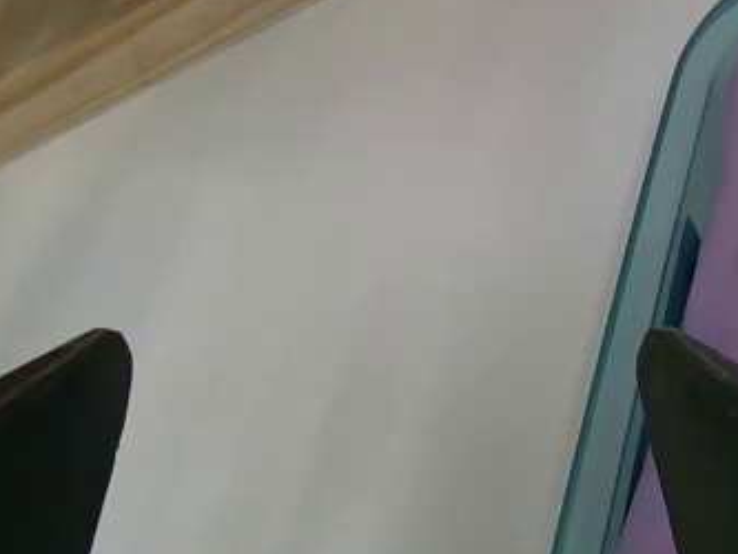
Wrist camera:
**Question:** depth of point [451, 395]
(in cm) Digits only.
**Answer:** 36.9

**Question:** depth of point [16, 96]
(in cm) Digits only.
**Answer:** 50.7

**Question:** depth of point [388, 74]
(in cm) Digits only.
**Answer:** 46.5

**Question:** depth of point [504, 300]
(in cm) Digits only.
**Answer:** 37.9

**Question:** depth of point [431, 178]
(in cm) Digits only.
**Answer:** 42.3

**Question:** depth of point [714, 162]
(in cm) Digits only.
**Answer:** 28.5

